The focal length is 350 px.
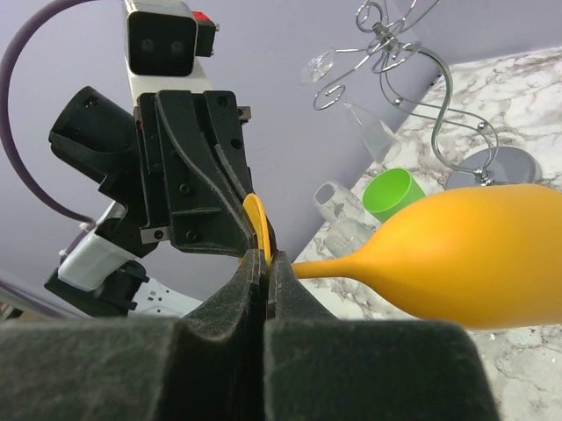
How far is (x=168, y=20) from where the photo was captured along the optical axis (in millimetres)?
207

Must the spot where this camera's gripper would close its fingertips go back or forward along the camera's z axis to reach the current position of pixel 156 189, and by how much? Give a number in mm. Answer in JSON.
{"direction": "forward", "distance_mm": 76}

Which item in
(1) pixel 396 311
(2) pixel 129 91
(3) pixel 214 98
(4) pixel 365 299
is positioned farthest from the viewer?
(2) pixel 129 91

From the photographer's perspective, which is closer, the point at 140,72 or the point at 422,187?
the point at 140,72

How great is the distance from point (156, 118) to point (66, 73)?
577mm

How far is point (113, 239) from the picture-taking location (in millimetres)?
357

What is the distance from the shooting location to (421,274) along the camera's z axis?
0.156 metres

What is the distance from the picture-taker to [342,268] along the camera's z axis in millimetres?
168

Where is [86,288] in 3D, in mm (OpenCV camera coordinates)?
(-275, 105, 476)

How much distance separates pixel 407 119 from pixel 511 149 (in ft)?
1.116

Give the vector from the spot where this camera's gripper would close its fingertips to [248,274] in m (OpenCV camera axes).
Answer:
(-0.005, 0.000, -0.040)

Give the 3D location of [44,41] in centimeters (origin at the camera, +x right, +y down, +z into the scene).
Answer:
(-43.3, -31.0, 61.4)

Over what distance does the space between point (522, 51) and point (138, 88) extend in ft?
2.687

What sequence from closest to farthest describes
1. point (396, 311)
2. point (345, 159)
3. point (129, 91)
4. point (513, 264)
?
point (513, 264), point (396, 311), point (129, 91), point (345, 159)

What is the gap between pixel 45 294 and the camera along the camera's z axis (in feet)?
2.292

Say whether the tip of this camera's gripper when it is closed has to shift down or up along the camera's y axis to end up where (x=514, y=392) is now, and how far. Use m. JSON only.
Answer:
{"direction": "down", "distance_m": 0.191}

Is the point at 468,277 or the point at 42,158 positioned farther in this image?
the point at 42,158

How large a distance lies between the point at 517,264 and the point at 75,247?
50.6 cm

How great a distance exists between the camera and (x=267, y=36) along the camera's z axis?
2.468ft

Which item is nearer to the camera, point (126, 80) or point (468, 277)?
point (468, 277)

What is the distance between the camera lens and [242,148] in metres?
0.213

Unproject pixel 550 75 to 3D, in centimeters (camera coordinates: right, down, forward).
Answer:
(49.2, -25.4, 62.8)

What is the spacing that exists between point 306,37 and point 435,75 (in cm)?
39.8

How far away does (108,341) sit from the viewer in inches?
1.27

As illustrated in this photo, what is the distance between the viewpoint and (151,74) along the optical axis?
0.227m

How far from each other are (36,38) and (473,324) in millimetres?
785

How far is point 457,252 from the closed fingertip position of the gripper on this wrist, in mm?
83
